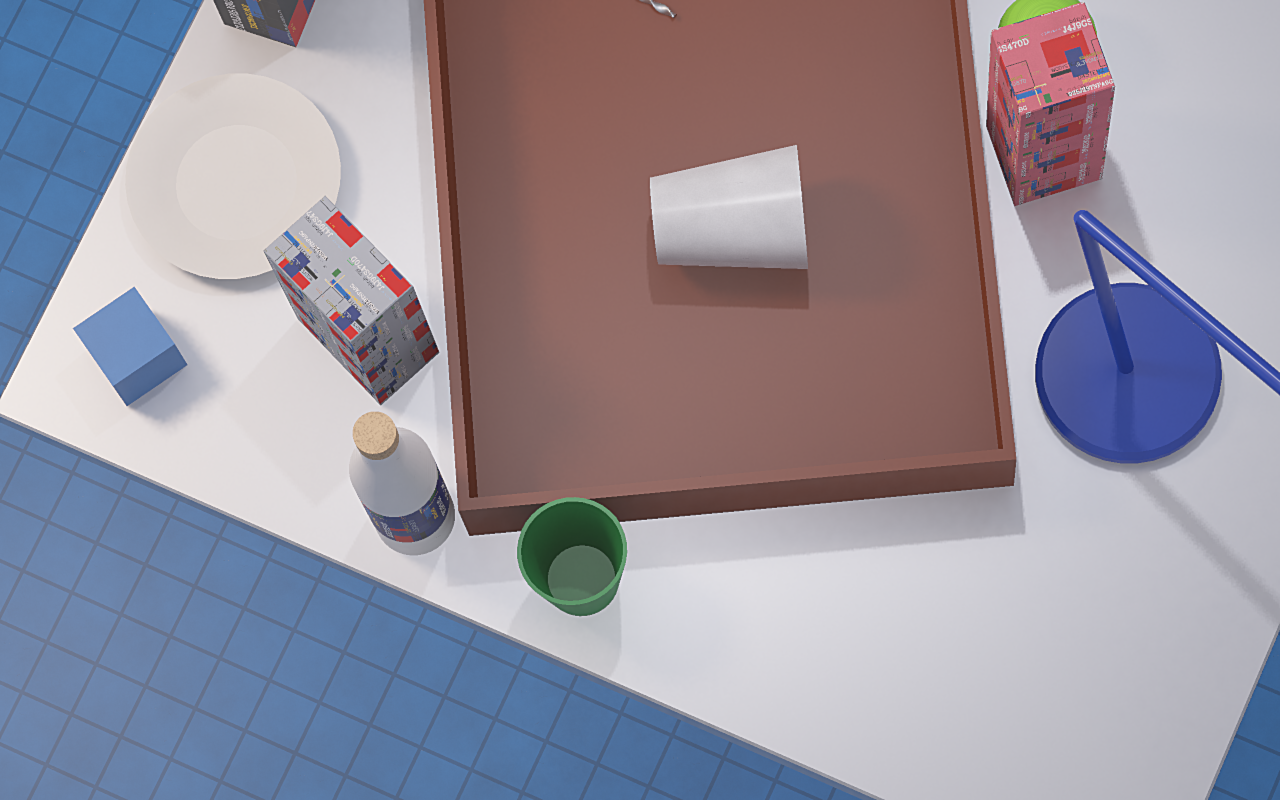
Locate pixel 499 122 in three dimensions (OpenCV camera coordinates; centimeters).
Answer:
(-10.6, -20.9, 301.9)

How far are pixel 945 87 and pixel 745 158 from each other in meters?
0.180

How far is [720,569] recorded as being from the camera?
291.6cm

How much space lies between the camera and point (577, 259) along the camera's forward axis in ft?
9.794

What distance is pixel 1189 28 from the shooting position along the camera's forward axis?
3.007 metres

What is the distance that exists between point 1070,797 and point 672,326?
1.492 feet

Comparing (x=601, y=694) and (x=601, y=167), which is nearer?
(x=601, y=167)

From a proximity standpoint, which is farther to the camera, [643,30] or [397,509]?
[643,30]

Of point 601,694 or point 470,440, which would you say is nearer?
point 470,440

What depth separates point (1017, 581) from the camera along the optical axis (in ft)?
9.512

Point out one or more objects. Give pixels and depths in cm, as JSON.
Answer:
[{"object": "block", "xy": [130, 346], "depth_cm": 293.5}, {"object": "box", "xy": [1049, 103], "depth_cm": 278.7}]

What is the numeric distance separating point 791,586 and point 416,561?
0.275 metres

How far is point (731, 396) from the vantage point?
116.08 inches

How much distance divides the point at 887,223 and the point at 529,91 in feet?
0.952

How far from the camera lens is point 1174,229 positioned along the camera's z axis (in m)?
2.964

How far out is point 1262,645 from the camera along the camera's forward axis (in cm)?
287.5

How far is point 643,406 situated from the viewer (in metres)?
2.951

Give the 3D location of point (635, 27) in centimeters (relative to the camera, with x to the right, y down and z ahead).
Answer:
(-0.3, -28.2, 303.3)
